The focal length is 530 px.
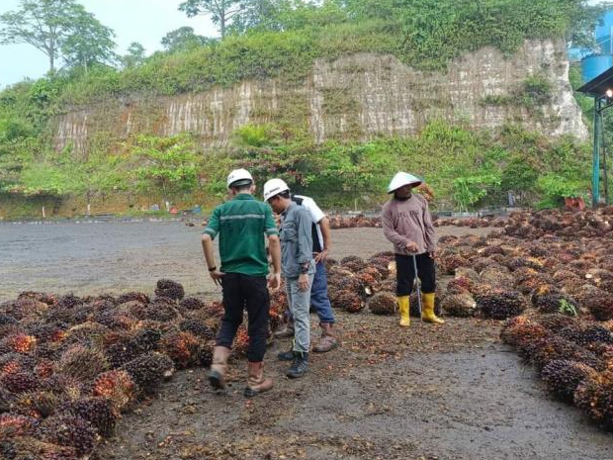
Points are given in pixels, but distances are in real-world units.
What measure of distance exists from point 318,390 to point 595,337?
2339 mm

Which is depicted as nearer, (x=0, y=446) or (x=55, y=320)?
(x=0, y=446)

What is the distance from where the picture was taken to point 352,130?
32.5m

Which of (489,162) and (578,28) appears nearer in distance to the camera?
(489,162)

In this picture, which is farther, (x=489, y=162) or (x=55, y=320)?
(x=489, y=162)

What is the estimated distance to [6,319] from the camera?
19.0ft

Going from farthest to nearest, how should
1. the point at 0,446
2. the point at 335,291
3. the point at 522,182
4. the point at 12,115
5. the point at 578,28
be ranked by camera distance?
the point at 12,115, the point at 578,28, the point at 522,182, the point at 335,291, the point at 0,446

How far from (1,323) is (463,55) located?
103 feet

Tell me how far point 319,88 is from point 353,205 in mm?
8570

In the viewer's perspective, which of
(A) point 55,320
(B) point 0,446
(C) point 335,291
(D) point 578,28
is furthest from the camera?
(D) point 578,28

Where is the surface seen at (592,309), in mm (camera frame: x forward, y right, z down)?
(5808, 3039, 839)

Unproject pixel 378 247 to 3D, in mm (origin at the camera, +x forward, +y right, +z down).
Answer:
(14147, 1883, 466)

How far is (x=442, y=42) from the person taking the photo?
106 ft

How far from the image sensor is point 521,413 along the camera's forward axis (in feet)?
12.2

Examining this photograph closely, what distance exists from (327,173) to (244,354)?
80.7 feet

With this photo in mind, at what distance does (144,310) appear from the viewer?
592cm

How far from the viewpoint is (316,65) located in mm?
34089

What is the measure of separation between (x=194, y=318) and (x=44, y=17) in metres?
48.5

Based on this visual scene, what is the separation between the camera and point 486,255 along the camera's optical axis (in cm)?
988

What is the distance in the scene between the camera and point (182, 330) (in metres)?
5.09

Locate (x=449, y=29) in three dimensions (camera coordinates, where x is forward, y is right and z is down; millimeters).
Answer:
(32227, 8593, -12095)

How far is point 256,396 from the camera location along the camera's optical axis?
13.4 ft

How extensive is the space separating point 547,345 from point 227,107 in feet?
107
